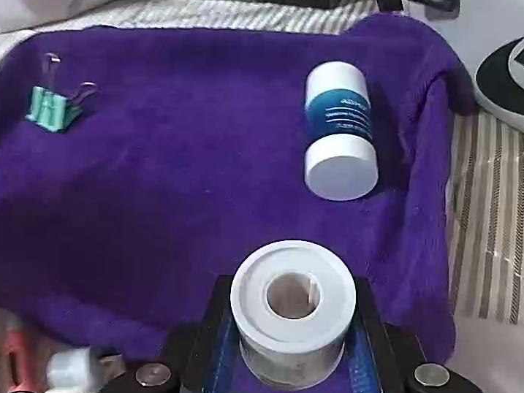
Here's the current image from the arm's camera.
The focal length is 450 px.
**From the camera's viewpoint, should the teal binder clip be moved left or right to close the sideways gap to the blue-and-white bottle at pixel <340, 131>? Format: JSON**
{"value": "right"}

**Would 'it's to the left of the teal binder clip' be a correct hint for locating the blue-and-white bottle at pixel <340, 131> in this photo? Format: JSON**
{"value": "no"}

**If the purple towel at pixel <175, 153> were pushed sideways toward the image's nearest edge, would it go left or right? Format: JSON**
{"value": "left"}

